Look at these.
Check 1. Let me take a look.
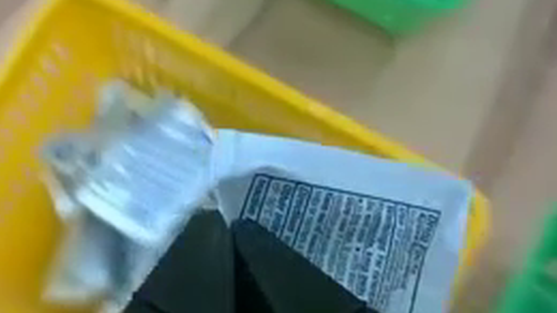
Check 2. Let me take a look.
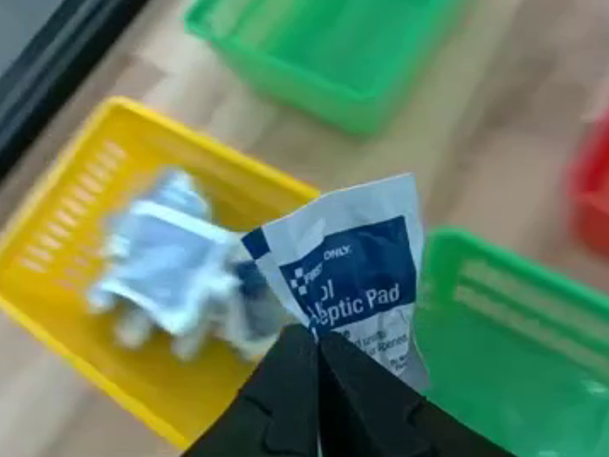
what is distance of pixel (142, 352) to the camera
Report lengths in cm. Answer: Around 24.9 cm.
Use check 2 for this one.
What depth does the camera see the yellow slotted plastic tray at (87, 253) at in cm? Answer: The camera is 28.3 cm from the yellow slotted plastic tray at (87, 253).
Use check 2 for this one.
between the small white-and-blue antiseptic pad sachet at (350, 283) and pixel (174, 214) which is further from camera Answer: Farther: pixel (174, 214)
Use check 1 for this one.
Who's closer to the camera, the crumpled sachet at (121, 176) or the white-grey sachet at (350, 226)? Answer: Should be the white-grey sachet.
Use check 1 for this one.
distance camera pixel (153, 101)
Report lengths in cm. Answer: About 23.6 cm from the camera.
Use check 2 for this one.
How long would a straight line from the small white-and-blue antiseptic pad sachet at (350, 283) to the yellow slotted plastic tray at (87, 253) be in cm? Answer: That's roughly 20.9 cm.
